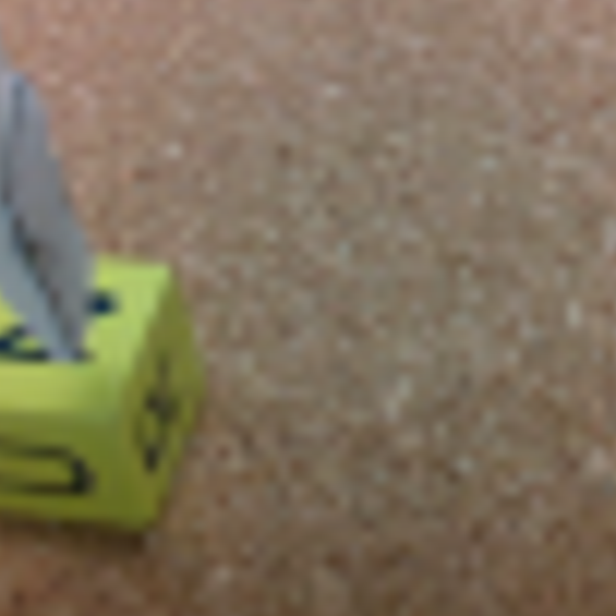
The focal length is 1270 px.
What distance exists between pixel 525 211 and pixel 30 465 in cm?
11.6

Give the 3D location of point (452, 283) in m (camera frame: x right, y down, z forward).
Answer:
(0.030, -0.005, 0.260)

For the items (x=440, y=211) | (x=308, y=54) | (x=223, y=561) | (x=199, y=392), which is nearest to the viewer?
(x=223, y=561)

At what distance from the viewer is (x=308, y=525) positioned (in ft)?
0.749

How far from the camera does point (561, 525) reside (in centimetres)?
22.2

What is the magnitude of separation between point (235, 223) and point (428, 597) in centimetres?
9.9

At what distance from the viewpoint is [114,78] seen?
314 mm

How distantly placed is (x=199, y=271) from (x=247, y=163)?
0.033 meters

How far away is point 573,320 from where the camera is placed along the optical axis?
9.86 inches

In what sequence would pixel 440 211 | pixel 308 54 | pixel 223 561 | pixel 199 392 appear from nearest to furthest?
pixel 223 561, pixel 199 392, pixel 440 211, pixel 308 54

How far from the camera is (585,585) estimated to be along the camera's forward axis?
0.214m

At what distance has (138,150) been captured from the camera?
296 millimetres

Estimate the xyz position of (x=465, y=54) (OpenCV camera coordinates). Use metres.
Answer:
(0.038, -0.062, 0.306)

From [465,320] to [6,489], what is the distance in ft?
0.304

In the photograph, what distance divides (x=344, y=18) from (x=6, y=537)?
156 millimetres

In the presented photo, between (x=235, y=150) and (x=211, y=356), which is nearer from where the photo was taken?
(x=211, y=356)

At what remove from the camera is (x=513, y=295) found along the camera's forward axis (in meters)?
0.256

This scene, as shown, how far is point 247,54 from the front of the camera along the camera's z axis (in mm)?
315

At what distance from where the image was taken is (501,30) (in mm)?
310

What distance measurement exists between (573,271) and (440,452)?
52 millimetres

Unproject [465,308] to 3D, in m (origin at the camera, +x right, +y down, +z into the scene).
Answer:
(0.032, 0.000, 0.256)

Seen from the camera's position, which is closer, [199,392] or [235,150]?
[199,392]

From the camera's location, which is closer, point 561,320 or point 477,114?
point 561,320
